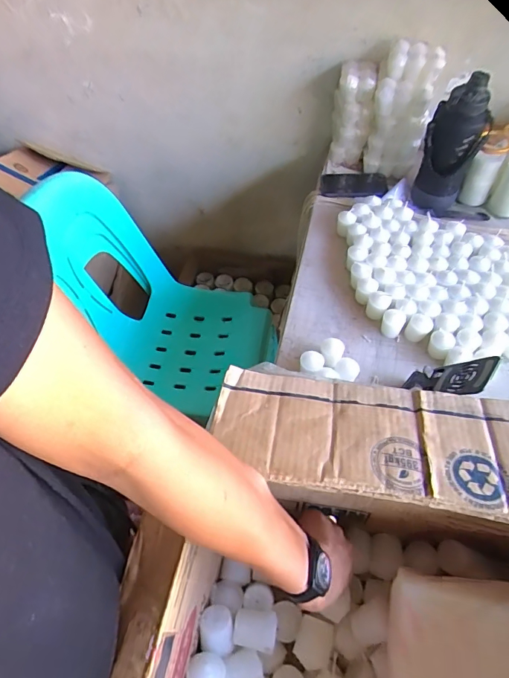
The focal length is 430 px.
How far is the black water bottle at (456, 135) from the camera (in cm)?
91.0
